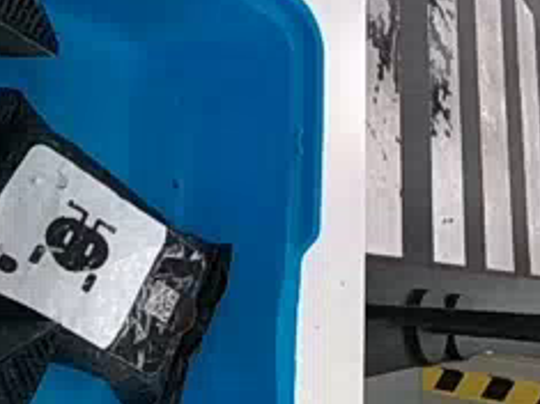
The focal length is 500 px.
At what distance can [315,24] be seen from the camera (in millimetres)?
255

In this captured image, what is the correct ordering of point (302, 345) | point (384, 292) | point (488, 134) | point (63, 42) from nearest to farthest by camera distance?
point (63, 42) → point (302, 345) → point (384, 292) → point (488, 134)

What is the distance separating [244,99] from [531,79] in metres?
4.513

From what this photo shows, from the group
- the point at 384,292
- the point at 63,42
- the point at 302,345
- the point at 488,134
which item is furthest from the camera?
the point at 488,134

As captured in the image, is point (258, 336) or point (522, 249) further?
point (522, 249)

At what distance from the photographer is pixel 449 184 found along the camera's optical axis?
8.547 feet

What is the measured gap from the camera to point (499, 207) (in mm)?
3200

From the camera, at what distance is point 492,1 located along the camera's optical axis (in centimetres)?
347.9

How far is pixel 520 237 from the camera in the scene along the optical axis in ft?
11.428

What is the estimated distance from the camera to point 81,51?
0.230 m

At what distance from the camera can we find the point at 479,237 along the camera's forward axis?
286.8 centimetres

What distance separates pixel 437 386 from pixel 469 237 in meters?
0.936

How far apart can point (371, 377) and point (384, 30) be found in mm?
1434

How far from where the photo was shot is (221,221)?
9.86 inches

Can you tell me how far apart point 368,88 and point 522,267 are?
2.115 m

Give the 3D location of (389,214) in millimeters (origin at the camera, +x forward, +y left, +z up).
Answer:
(2081, -483, -50)

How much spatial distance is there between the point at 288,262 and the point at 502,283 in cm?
321.0

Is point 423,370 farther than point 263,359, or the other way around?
point 423,370

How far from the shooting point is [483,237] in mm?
2933

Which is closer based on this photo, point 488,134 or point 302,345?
point 302,345

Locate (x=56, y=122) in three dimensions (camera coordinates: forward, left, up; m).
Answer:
(0.218, 0.097, 0.036)

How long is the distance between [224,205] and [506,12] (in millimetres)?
4131

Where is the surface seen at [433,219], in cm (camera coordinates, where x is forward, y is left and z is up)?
(241.8, -76.5, -8.0)
